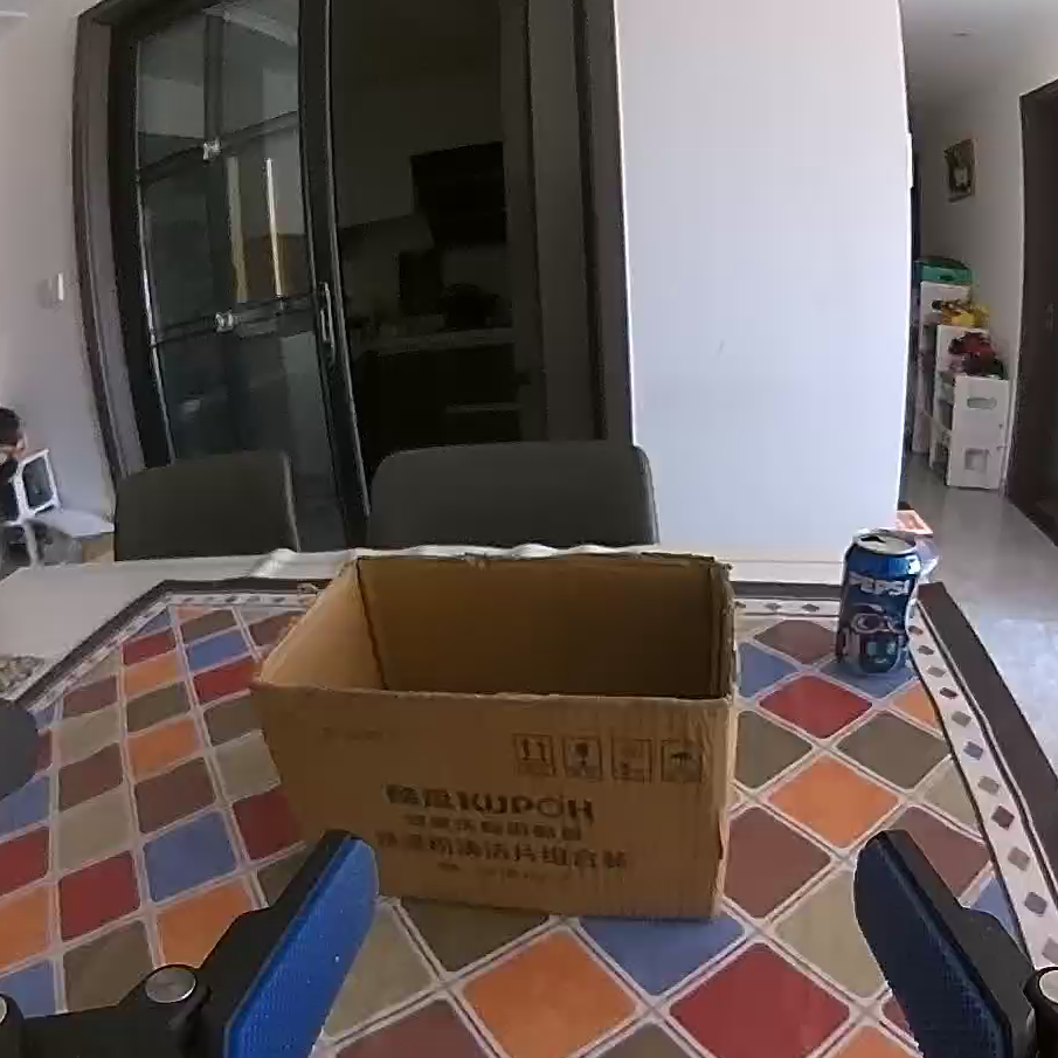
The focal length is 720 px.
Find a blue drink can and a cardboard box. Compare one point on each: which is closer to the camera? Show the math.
Blue drink can: at (887, 561), depth ≈ 52.0 cm
Cardboard box: at (524, 730), depth ≈ 30.2 cm
Compare the depths: 30.2 < 52.0
Closer: cardboard box
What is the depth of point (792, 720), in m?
0.52
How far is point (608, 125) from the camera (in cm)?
119.3
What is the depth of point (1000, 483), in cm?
329.1
